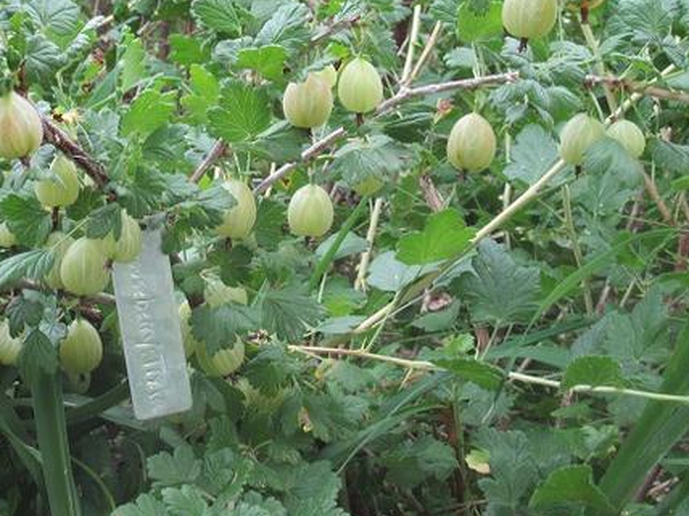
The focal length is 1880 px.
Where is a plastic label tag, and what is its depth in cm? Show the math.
Position in the image: (152, 331)
Opposite edges: (144, 232), (161, 415)
Size in the image = √((161 - 144)² + (415 - 232)²) = 184 px
True size ≈ 8.1 cm
Depth = focal length · true size / size in the image = 1880 · 8.1 / 184 = 82.8 cm
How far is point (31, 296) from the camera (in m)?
0.85
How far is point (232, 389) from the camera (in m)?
0.89
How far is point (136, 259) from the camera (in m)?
0.82
